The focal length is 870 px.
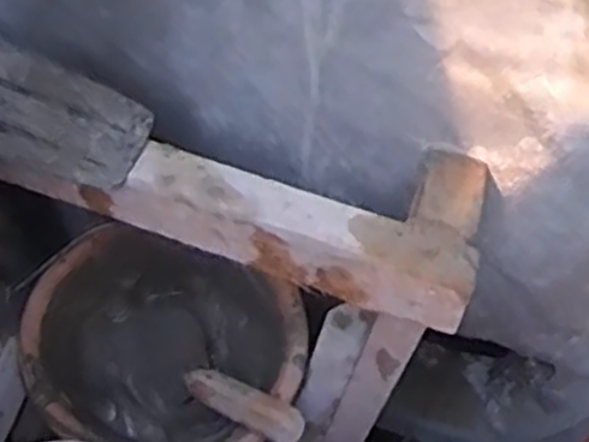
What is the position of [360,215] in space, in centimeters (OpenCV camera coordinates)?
(4.3, -0.3, 57.5)

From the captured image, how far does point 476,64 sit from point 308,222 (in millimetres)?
148

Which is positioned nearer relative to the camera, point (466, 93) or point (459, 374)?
point (466, 93)

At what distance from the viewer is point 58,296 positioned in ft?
2.71

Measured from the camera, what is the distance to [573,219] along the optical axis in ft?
2.05

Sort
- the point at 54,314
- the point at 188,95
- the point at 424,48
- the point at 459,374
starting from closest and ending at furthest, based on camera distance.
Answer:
the point at 424,48, the point at 188,95, the point at 54,314, the point at 459,374

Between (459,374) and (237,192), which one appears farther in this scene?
(459,374)

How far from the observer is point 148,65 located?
630 mm

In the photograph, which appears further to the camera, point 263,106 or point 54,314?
point 54,314

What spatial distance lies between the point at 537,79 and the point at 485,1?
2.76 inches

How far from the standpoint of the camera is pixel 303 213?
0.57 metres

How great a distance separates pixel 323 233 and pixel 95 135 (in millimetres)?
167

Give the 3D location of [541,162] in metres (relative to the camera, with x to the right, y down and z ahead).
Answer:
(0.160, -0.038, 0.573)

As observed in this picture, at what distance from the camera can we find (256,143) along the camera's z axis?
68.3 cm

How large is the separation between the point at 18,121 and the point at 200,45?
0.13m

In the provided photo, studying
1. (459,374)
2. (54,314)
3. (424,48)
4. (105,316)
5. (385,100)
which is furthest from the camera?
(459,374)

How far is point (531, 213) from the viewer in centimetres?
63.5

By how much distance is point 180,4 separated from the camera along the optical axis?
549 mm

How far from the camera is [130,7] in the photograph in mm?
571

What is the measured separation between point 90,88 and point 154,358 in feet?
1.24

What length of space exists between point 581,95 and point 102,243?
50.2 centimetres

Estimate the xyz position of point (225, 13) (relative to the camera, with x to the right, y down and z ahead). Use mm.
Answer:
(-42, -126, 535)

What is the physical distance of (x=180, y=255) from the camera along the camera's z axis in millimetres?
870
